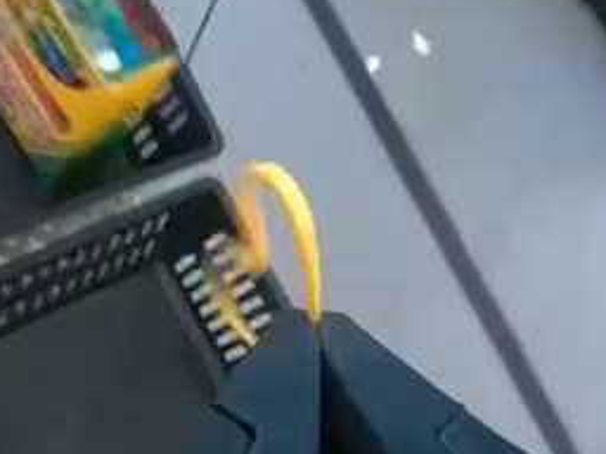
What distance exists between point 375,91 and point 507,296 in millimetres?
554

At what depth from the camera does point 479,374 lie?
1678 mm

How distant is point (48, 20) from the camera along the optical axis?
0.23m

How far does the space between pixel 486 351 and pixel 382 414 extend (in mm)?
1693

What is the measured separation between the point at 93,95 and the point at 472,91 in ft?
5.82

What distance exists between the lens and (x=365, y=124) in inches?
67.74

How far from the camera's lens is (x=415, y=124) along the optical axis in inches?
70.57

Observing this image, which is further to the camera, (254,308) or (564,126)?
(564,126)

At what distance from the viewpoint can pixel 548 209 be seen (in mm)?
1923

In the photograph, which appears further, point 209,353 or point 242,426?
point 209,353

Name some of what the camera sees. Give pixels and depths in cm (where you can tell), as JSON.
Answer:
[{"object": "yellow rubber band", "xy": [280, 237]}, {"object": "upright crayon box", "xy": [69, 17], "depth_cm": 22.4}, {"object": "basket", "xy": [46, 374], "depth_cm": 27.9}]

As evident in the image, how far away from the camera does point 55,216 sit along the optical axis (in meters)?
0.25

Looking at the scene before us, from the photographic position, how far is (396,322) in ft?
5.29

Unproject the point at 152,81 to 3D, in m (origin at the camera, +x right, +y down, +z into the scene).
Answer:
(-0.048, -0.046, 0.239)

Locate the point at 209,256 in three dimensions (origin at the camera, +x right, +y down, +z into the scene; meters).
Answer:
(-0.037, 0.011, 0.297)

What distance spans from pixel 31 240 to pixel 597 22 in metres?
2.30

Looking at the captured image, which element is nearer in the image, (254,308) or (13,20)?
(13,20)

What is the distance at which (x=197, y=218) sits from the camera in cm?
28.8
